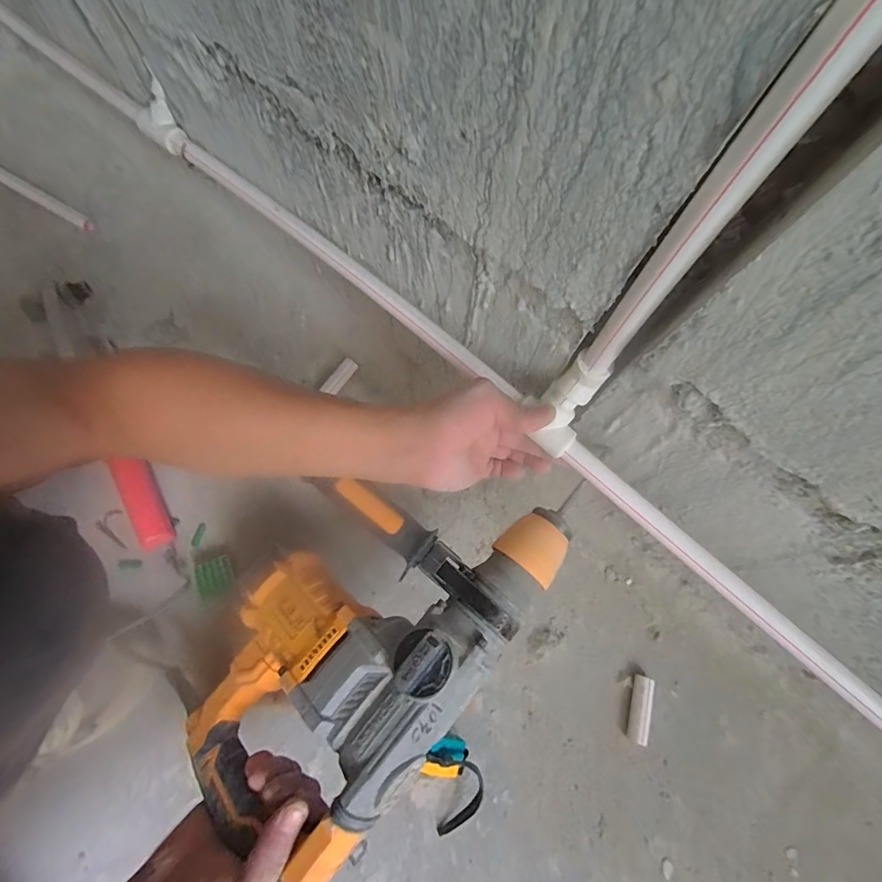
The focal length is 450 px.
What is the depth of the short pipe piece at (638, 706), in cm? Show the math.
Opposite edges: (644, 675), (635, 744)
Actual span ≈ 7.7 cm
Span in the image = √((644 − 635)² + (744 − 675)²) = 70 px
Depth = focal length × actual span ÷ span in the image = 450 × 7.7 ÷ 70 = 49.5 cm
